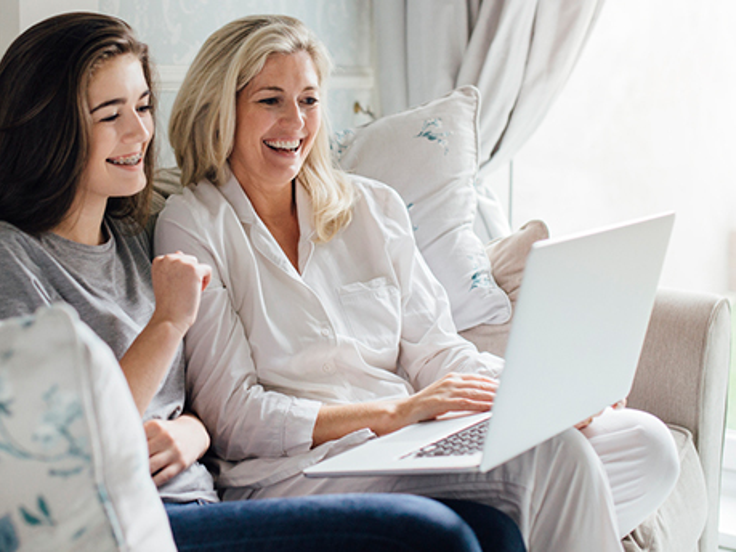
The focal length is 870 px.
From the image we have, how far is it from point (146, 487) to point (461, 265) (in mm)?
1183

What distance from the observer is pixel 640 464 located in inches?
56.0

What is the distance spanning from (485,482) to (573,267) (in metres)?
0.35

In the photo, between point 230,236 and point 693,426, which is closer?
point 230,236

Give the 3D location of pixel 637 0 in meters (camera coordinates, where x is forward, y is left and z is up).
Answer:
(2.50, -0.75, 0.77)

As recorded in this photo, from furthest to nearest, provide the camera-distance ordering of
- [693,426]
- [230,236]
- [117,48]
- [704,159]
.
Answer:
[704,159], [693,426], [230,236], [117,48]

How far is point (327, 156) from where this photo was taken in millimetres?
1698

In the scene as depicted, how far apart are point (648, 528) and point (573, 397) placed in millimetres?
509

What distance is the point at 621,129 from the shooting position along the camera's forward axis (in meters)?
2.60

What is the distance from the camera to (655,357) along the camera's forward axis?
177cm

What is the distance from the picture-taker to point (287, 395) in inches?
57.2

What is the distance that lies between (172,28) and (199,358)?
0.95 m

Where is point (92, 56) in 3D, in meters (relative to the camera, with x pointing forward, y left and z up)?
(1.20, 0.39, 0.31)

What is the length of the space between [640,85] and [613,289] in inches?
63.2

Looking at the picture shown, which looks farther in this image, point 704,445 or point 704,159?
point 704,159

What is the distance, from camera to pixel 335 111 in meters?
2.52

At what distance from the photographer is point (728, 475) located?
2.50m

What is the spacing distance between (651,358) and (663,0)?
1180 mm

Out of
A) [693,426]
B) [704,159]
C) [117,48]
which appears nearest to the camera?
[117,48]

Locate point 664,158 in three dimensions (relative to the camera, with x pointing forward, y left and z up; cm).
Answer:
(254, -84, 34)

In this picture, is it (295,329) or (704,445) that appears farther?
(704,445)

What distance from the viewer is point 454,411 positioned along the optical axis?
1318 mm

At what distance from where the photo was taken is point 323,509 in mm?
1005
